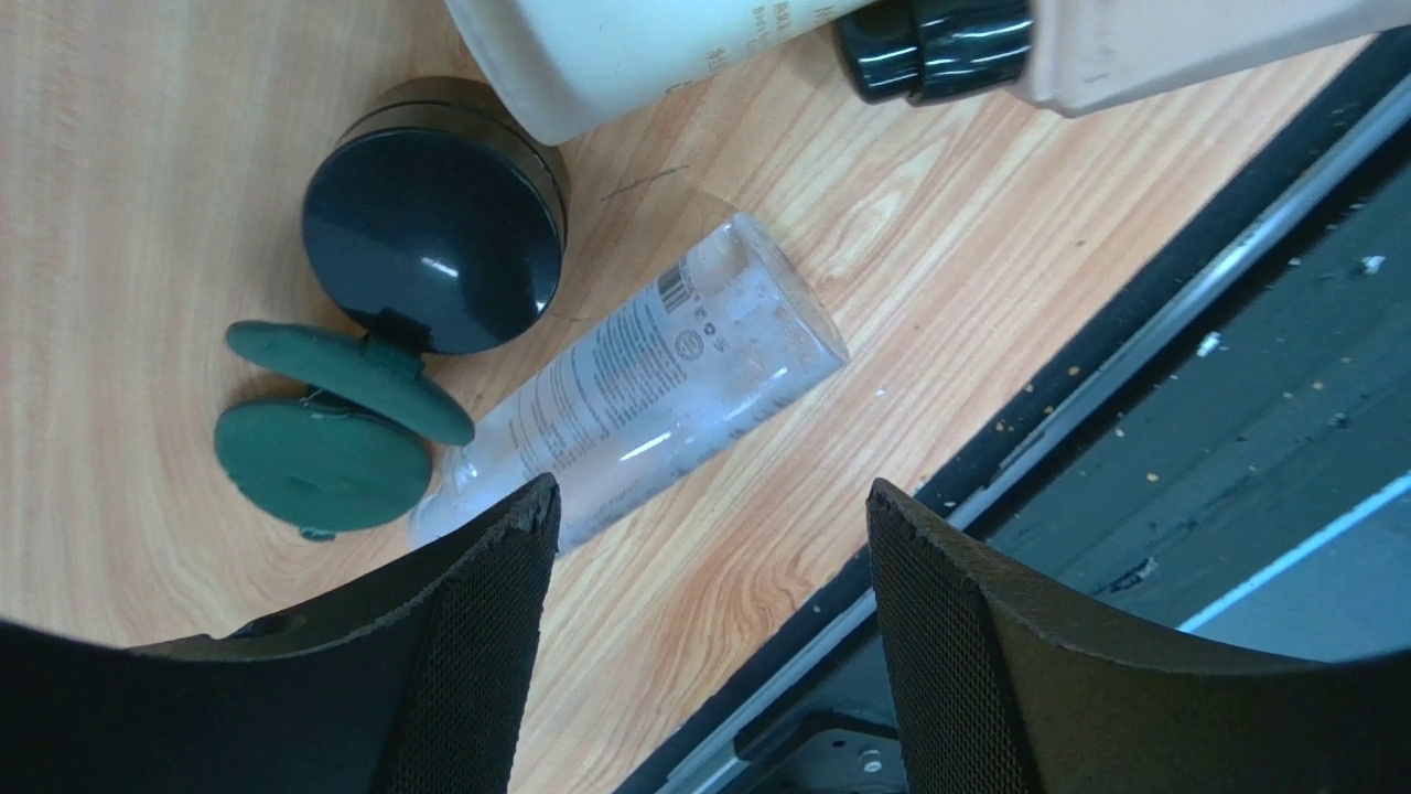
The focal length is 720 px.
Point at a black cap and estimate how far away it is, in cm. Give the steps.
Position in the image: (928, 51)
Edge pixels: (840, 52), (1027, 52)
Apparent span = 1027 − 840 = 187 px
Actual span ≈ 3.2 cm
Depth = focal length × actual span / apparent span = 720 × 3.2 / 187 = 12.3 cm
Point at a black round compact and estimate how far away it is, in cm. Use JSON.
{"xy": [438, 189], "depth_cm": 12.1}
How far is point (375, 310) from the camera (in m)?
0.13
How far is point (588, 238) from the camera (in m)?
0.16
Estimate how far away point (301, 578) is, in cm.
22.4
